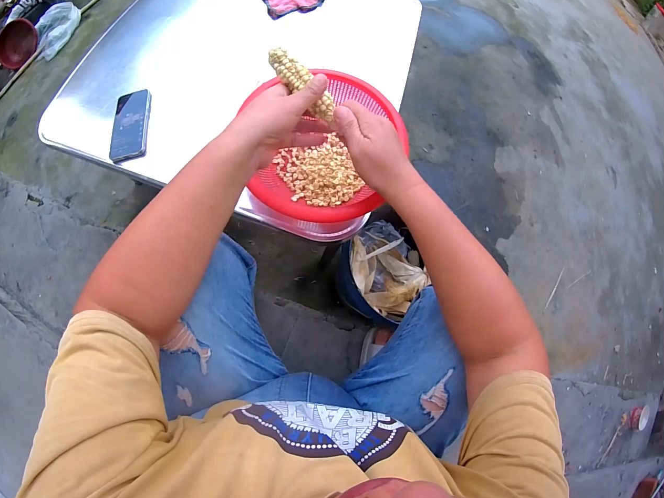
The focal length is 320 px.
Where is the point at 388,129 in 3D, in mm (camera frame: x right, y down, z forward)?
(67, -135, 351)

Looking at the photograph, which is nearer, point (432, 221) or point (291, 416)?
point (291, 416)

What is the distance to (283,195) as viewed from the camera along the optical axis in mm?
499

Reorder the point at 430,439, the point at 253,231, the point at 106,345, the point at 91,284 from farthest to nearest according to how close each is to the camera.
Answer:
the point at 253,231 → the point at 430,439 → the point at 91,284 → the point at 106,345

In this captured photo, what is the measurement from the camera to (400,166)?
0.347m

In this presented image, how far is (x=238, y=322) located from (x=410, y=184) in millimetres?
268

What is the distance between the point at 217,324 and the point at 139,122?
41.1 cm

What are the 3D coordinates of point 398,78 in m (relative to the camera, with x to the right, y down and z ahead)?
(0.147, -0.347, 0.595)

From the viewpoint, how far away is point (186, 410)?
0.366 metres

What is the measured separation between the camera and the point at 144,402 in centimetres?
20.1

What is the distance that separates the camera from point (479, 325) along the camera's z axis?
0.315 m

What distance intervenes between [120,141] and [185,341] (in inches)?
15.89

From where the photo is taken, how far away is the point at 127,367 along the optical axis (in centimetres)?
20.8

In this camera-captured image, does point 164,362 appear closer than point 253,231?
Yes

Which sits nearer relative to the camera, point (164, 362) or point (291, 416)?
point (291, 416)

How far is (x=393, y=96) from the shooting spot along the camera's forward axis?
1.909ft

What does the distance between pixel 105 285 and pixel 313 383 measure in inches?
12.08

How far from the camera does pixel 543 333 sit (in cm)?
102.5

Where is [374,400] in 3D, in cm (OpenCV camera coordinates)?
(6.6, 21.9, 43.0)

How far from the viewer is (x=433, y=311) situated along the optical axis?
1.408 feet

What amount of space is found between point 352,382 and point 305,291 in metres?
0.552

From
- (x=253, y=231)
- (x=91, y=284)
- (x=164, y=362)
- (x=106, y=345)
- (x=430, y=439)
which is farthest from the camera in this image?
(x=253, y=231)

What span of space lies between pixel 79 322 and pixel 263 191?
284mm
